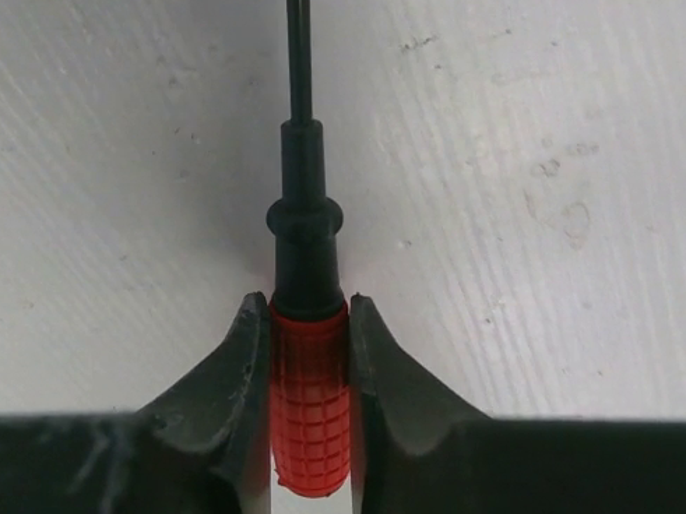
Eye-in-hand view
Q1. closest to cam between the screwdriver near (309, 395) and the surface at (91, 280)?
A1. The screwdriver near (309, 395).

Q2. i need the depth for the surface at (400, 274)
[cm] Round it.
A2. 17 cm.

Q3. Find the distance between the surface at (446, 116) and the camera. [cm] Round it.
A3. 14 cm.

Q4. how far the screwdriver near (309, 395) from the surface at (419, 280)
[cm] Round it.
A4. 5 cm.

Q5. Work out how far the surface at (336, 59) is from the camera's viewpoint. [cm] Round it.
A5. 13 cm.

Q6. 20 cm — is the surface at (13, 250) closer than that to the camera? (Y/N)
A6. Y.

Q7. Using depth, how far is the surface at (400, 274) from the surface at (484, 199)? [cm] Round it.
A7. 3 cm.

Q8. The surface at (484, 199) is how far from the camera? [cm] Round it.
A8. 15 cm.

